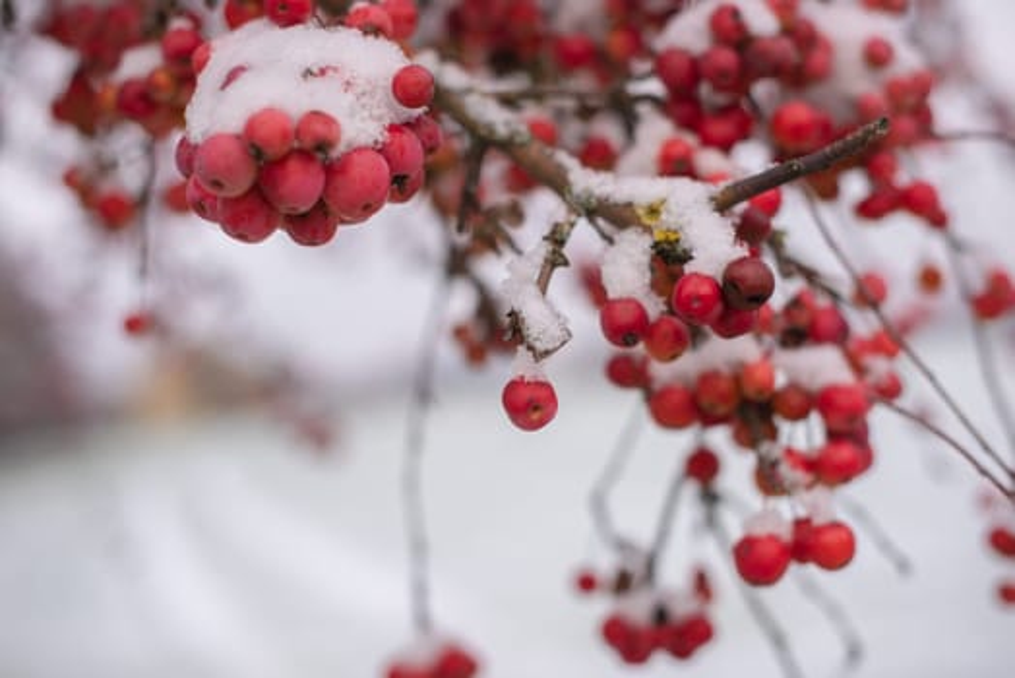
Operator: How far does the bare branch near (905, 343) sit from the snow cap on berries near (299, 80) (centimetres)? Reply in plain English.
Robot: The distance of the snow cap on berries near (299, 80) from the bare branch near (905, 343) is about 13.7 cm.
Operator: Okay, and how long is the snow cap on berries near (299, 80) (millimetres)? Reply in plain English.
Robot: In real life, the snow cap on berries near (299, 80) is about 42 mm long.
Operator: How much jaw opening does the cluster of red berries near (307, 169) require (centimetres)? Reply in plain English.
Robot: The true width of the cluster of red berries near (307, 169) is 4.6 cm.
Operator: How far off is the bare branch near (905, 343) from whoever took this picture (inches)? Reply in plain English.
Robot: The bare branch near (905, 343) is at a depth of 11.2 in.
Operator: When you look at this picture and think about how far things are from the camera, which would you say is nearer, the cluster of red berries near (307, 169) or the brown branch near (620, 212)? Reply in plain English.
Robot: Looking at the cluster of red berries near (307, 169) and the brown branch near (620, 212), what sits nearer the lens is the cluster of red berries.
